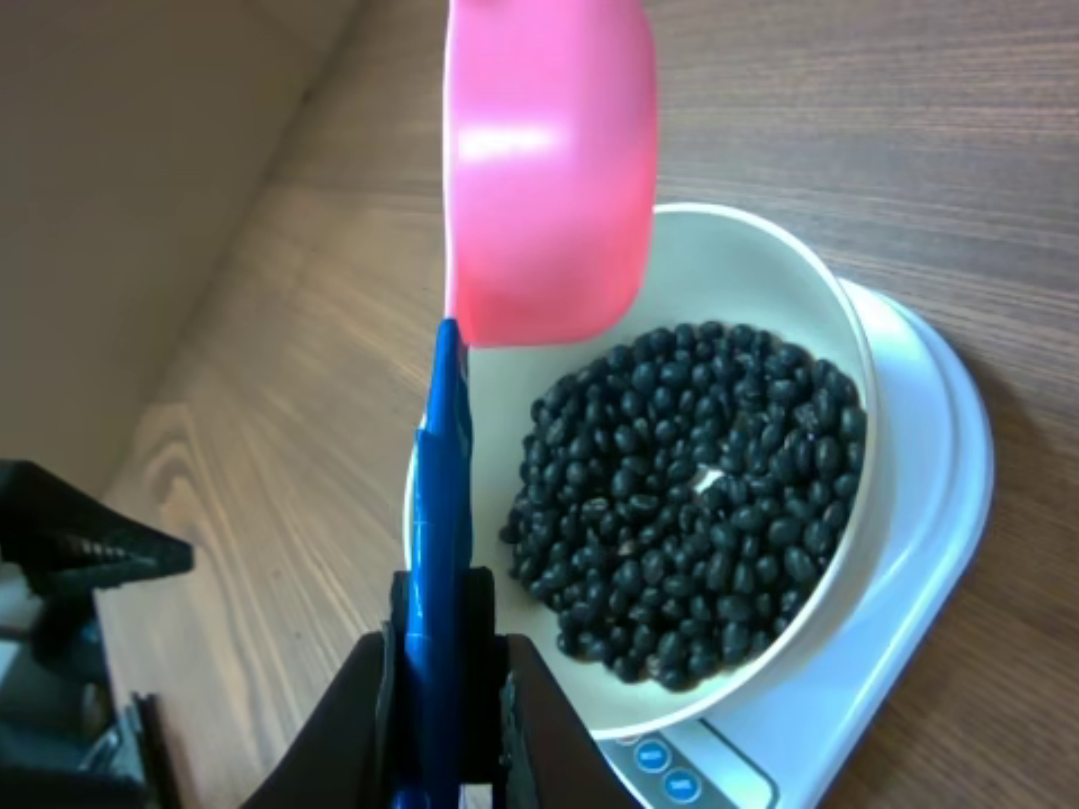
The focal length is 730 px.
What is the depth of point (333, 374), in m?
0.579
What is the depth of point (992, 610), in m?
0.219
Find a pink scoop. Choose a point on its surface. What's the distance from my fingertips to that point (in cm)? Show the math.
Where the fingertips would meet: at (449, 671), depth ≈ 9.5 cm
Pink scoop: at (551, 82), depth ≈ 11.6 cm
Forward = object depth - fingertip depth = 11.6 - 9.5 = 2.1 cm
Right of the fingertips ≈ 1.6 cm
Down from the fingertips ≈ -8.6 cm
Total distance = √(forward² + right² + down²) = √(2.1² + 1.6² + (-8.6)²) = 9.0 cm
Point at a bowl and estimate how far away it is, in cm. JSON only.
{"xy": [736, 273], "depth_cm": 25.3}
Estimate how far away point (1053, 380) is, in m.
0.227
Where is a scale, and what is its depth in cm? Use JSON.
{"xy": [756, 756], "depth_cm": 23.2}
